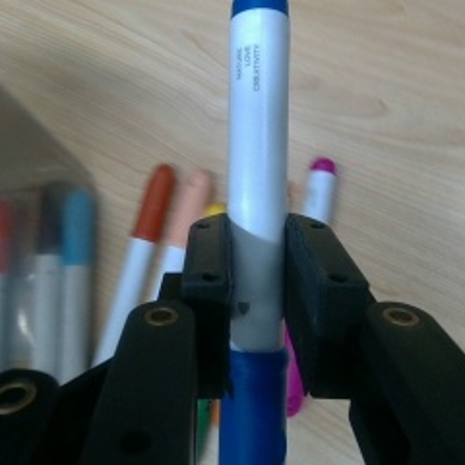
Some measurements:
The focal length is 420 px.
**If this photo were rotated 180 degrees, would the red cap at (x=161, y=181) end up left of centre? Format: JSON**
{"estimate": "no"}

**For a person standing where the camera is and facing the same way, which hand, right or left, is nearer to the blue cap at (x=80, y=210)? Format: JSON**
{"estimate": "left"}

